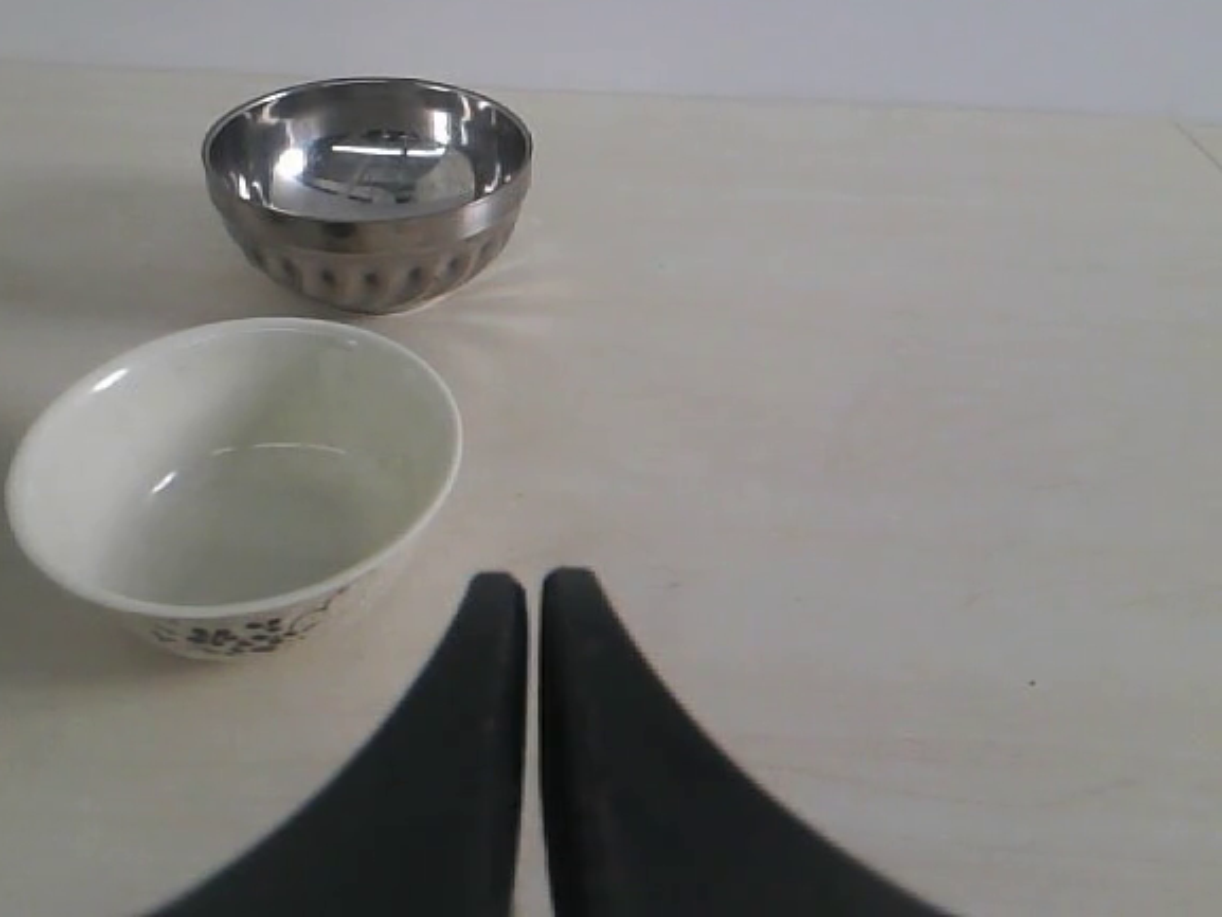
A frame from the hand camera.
To pick up the white bowl seen at (x=238, y=475), how wide is it across? Roughly is fine. Answer: 5 inches
What's the minimum gripper opening that fits around the dimpled steel bowl seen at (x=369, y=187)? Roughly is fine. Answer: 5 inches
how far is it the white bowl seen at (x=238, y=475) to the pale table seen at (x=884, y=388)
Roughly is fine. Answer: 10 inches
Is it the white bowl seen at (x=238, y=475) or the pale table seen at (x=884, y=388) that's closer to the camera? Answer: the white bowl
